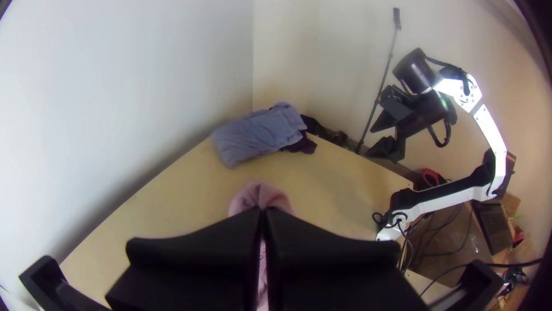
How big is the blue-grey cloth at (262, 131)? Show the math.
Actual size: about 30.6 cm
Edges: (216, 149), (300, 118)
Apparent size = sqrt((300 - 216)^2 + (149 - 118)^2) = 90 px
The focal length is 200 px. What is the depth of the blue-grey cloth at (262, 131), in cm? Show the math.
Distance from the camera = focal length * actual size / apparent size = 200 * 30.6 / 90 = 68.0 cm
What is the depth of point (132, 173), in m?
0.672
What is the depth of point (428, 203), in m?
0.320
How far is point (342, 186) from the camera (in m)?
0.578
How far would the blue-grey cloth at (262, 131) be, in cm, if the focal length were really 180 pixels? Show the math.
Distance from the camera = focal length * actual size / apparent size = 180 * 30.6 / 90 = 61.2 cm
